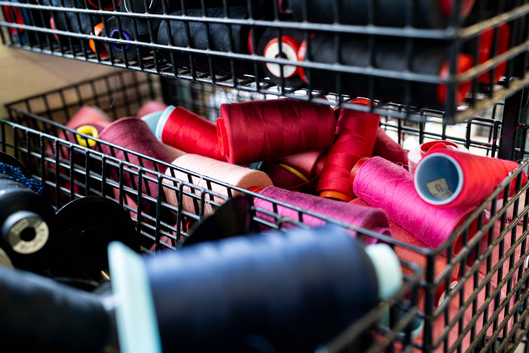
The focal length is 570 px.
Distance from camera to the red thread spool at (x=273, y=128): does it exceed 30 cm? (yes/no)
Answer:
yes
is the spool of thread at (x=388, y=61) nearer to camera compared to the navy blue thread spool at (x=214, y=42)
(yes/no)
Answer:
yes
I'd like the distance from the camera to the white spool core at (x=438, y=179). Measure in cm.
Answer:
47.5 cm
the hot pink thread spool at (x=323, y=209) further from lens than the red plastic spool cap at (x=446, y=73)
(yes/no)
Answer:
yes
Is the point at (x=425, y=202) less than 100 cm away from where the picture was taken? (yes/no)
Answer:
yes
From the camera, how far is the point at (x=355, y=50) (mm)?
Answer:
378 mm
